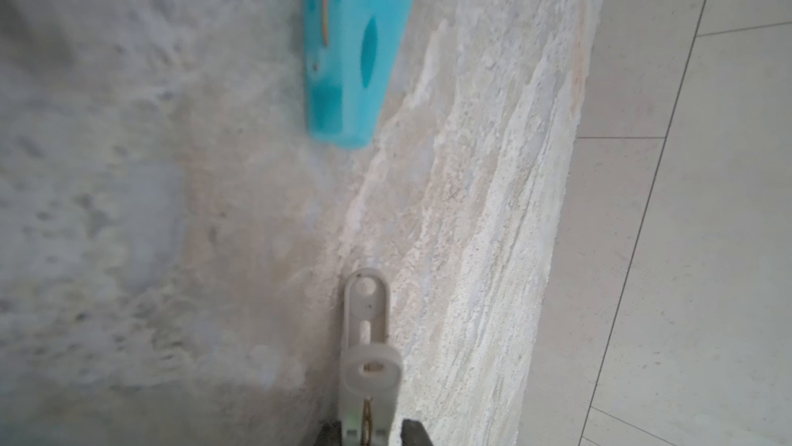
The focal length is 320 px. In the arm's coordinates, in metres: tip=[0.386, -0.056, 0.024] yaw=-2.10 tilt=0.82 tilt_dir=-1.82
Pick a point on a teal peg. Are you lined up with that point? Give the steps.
Teal peg: at (353, 51)
Where the gripper would land if lowered straight down: (373, 435)
Gap right in the picture ≈ -0.013 m
Gap up in the picture ≈ 0.092 m
Picture right, in the arm's axes = (cos(yaw), sin(yaw)) = (cos(-2.10), sin(-2.10)) = (-0.505, -0.863)
Picture up, in the arm's axes = (-sin(yaw), cos(yaw)) = (0.863, -0.505)
Move = gap right × picture right + gap up × picture up = -0.013 × (-0.505, -0.863) + 0.092 × (0.863, -0.505) = (0.086, -0.035) m
Target = tip + move = (0.386, -0.056) + (0.086, -0.035) = (0.472, -0.091) m
Length of the move = √(0.086² + (-0.035)²) = 0.093 m
Lined up (within 0.02 m)? 0.093 ≥ 0.02, so no
